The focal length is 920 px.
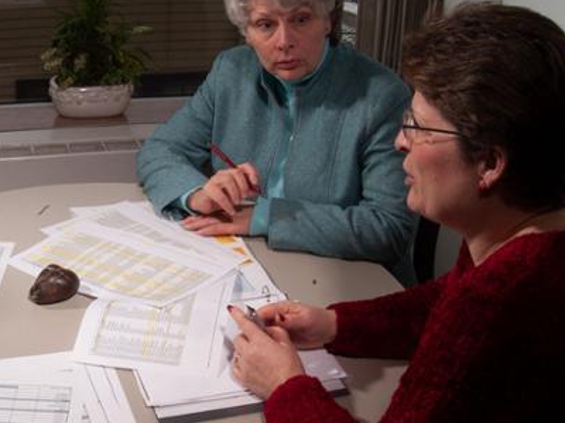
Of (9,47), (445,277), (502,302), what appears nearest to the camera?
(502,302)

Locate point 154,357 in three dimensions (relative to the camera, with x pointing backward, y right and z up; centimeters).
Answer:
(-148, -21, -24)

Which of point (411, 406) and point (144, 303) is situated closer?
point (411, 406)

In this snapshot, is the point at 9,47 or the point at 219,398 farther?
the point at 9,47

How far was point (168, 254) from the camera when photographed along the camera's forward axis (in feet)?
6.10

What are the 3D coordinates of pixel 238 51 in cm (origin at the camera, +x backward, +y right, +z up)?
(-234, -11, 41)

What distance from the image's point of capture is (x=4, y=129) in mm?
3121

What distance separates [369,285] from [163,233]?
0.46m

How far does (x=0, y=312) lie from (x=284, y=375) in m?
0.57

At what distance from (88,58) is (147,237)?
54.1 inches

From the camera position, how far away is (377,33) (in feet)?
10.6

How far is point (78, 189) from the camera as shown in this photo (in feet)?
7.33

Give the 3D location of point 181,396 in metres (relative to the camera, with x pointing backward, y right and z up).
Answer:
(-1.36, -0.15, -0.28)

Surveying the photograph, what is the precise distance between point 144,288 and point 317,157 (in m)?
0.61

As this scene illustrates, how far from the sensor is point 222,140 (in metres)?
2.29

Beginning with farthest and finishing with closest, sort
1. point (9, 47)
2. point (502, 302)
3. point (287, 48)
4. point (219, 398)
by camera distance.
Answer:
point (9, 47) > point (287, 48) > point (219, 398) > point (502, 302)

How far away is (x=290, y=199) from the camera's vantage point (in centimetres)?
214

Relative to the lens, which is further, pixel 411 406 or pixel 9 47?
pixel 9 47

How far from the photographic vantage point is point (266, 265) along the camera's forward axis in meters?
1.87

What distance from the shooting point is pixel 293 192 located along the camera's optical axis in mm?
2170

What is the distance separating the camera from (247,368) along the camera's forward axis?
139cm

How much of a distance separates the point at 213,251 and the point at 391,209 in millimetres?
400

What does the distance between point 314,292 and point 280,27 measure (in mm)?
647
